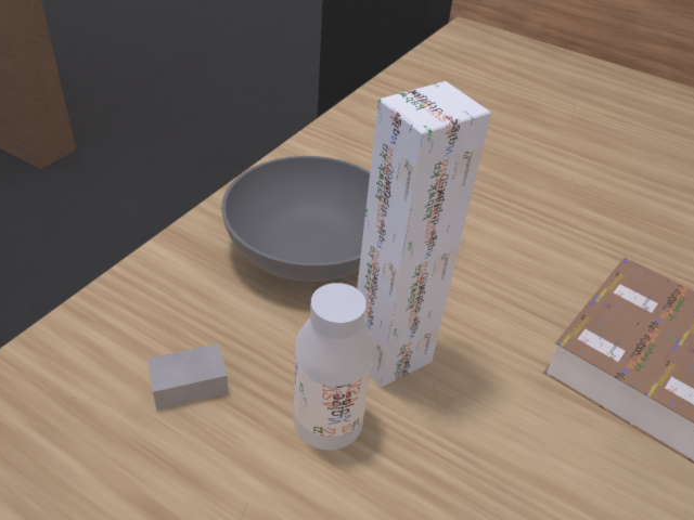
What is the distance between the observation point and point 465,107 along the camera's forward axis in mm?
351

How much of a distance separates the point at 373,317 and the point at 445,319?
3.88 inches

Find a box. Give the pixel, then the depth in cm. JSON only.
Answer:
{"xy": [415, 220], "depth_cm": 37.0}

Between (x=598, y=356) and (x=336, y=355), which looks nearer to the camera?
(x=336, y=355)

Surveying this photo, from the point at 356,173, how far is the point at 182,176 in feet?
5.371

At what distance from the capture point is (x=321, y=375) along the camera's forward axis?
37.9cm

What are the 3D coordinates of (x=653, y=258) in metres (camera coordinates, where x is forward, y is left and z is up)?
(0.589, -0.265, 0.001)

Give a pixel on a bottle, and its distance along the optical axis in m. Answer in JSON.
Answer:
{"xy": [332, 368], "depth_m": 0.375}

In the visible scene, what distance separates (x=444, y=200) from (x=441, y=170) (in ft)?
0.075

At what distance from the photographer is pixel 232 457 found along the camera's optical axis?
1.373 feet

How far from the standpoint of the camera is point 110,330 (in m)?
0.486

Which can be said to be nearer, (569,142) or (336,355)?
(336,355)

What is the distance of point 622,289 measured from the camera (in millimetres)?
507

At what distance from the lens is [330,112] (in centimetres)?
73.4

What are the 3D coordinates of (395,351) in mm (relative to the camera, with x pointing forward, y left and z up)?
(446, -32, -60)

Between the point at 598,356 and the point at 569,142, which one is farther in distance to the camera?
the point at 569,142

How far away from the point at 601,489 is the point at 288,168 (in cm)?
34.5

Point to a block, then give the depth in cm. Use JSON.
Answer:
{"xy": [188, 376], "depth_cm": 43.8}

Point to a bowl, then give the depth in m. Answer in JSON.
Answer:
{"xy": [299, 217], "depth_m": 0.589}

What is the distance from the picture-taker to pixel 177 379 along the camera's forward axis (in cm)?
43.5

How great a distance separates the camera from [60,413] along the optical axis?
433 millimetres
